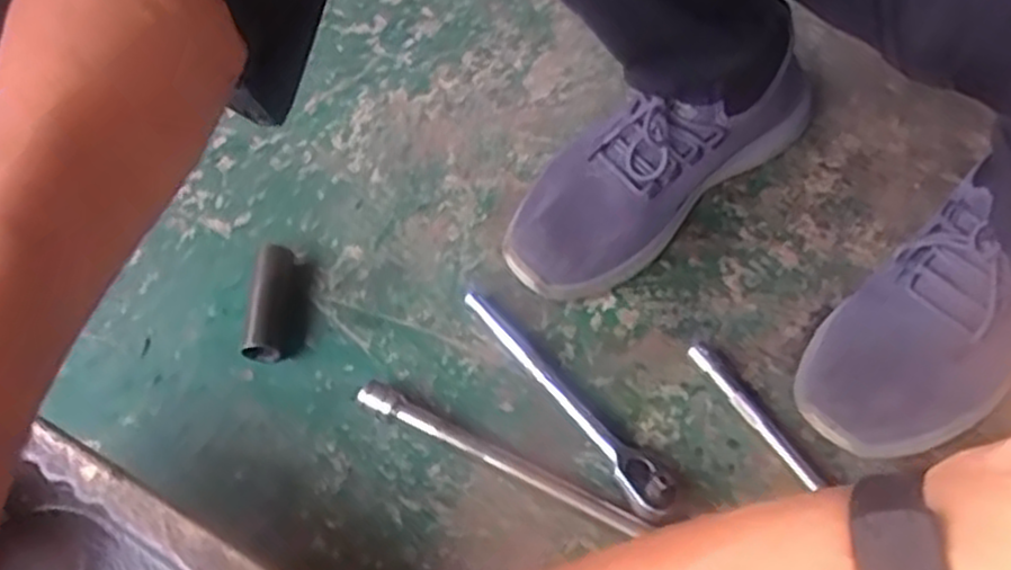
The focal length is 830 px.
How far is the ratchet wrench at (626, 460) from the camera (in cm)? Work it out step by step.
Edge pixels: (464, 300), (672, 508)
Actual size across the view ≈ 19.2 cm
Size in pixels = √((672 - 464)² + (508 - 300)²) = 294 px
Depth = focal length × actual size / size in pixels = 830 × 19.2 / 294 = 54.2 cm
